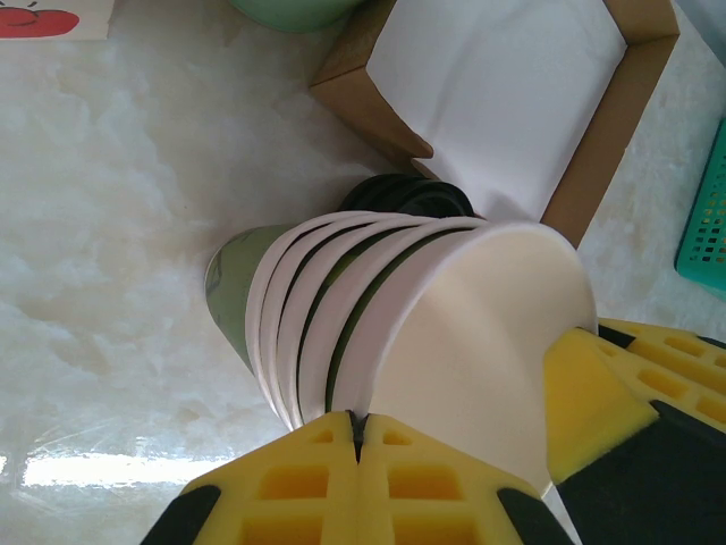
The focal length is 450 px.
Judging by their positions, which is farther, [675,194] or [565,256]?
[675,194]

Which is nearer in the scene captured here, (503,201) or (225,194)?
(225,194)

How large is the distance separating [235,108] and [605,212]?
0.36 metres

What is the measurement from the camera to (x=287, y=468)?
7.2 centimetres

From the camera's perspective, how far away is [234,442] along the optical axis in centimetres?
26.7

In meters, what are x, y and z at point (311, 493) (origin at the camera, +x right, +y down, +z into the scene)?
(-0.007, 0.036, 0.074)

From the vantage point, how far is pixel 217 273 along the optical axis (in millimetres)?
224

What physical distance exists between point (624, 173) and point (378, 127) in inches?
12.13

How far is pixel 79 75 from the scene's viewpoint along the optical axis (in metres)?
0.20

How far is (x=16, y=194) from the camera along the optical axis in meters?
0.19

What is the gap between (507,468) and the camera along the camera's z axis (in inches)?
5.76

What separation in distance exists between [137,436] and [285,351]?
0.16 metres

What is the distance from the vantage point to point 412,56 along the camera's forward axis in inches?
10.27

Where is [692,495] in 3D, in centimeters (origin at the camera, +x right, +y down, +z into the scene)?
(7.1, 4.6, 9.3)

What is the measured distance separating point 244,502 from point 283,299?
3.15 inches

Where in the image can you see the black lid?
[408, 195]

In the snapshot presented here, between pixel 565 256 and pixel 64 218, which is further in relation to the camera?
pixel 64 218

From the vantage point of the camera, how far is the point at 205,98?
227 mm
